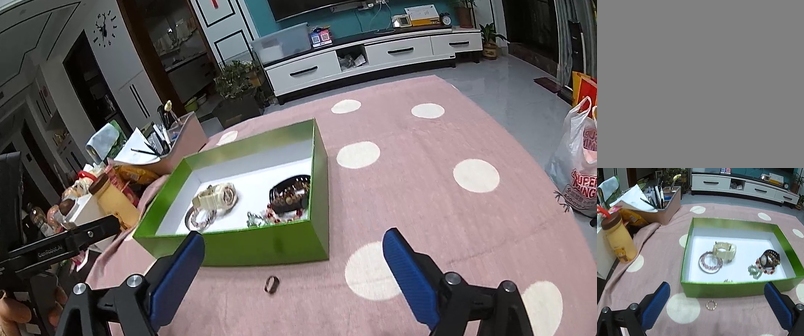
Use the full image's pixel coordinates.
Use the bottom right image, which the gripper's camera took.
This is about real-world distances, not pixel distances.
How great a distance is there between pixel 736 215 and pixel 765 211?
0.196 meters

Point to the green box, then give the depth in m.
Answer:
[741, 290], 0.207 m

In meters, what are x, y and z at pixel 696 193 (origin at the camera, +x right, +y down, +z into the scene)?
(-0.090, -0.964, 1.763)

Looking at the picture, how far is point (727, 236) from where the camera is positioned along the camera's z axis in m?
0.366

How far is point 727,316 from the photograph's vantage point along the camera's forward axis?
0.210 metres

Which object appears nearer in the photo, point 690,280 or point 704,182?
point 690,280

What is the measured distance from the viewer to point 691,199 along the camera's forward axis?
5.464ft

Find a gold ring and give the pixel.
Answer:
[711, 305]

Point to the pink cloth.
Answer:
(716, 333)

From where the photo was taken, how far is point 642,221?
1.248ft

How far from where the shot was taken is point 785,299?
0.068 metres

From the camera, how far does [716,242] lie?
0.325m

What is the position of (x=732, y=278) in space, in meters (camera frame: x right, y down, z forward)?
(0.076, 0.066, 0.270)

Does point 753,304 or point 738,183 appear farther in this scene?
point 738,183

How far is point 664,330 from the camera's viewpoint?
18.9cm

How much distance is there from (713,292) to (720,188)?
179.4cm

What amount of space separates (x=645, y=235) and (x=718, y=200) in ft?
5.110

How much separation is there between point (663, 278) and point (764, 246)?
0.322m

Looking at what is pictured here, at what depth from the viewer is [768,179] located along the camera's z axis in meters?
1.557

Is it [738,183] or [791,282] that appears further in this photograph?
[738,183]
